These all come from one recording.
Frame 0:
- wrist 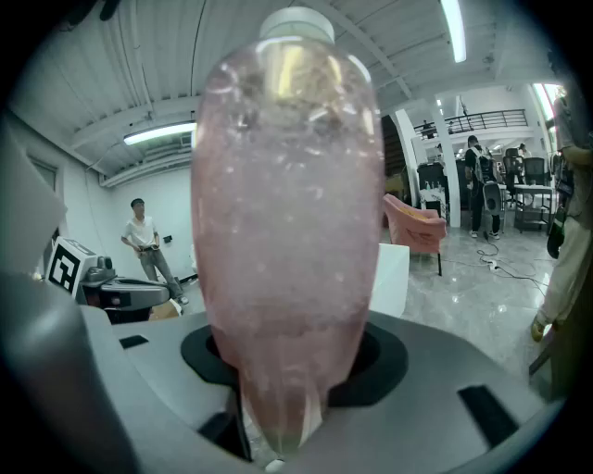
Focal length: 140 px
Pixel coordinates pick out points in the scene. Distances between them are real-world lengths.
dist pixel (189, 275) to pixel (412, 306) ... 12.5 feet
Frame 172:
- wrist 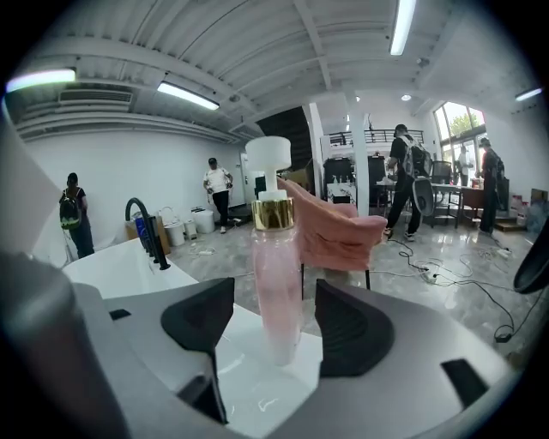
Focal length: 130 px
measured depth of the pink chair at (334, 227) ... 2.2 feet
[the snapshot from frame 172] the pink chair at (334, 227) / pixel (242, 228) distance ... 8.2 feet
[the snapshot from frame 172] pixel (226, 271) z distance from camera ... 4.4 feet
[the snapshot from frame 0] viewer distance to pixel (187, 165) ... 8.1 feet
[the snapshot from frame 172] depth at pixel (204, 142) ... 10.5 feet
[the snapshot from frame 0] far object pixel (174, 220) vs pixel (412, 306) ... pixel (174, 220)
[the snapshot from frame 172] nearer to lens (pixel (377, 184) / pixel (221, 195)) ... pixel (377, 184)
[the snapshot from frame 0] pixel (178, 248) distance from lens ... 8.3 feet
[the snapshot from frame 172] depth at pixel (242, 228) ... 9.5 feet
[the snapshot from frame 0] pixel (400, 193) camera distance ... 8.7 feet
